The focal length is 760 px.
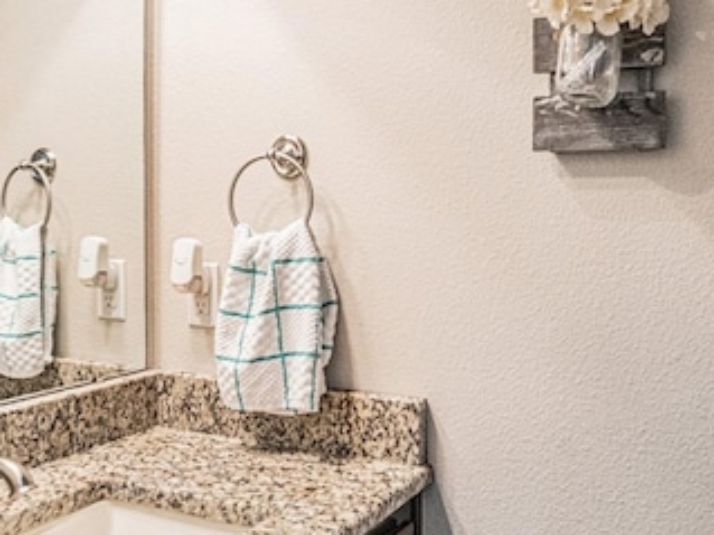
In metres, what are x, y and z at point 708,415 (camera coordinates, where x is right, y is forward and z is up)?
(0.52, 1.09, -0.22)

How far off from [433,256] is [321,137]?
0.98 feet

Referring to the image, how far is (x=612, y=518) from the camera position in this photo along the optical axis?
3.79 feet

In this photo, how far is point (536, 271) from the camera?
1.20 metres

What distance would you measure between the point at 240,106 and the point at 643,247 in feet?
2.53

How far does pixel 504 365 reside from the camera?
1225mm

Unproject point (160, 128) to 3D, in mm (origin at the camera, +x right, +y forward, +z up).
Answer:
(-390, 1530, 278)

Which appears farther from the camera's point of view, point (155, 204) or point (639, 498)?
point (155, 204)

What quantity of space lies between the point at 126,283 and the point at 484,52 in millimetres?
811

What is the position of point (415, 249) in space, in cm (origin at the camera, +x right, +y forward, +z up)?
(10, 129, 3)

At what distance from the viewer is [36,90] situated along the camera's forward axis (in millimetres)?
1385

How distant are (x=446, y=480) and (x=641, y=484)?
315 millimetres

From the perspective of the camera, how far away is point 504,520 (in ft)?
4.04

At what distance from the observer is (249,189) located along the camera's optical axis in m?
1.44

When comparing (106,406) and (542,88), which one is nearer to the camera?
(542,88)

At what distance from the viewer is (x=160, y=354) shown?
5.09 ft

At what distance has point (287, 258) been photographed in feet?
4.35

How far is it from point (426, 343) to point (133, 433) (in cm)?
61

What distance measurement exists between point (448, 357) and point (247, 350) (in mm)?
347

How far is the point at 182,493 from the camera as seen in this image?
1179 millimetres

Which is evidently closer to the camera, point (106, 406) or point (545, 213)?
point (545, 213)
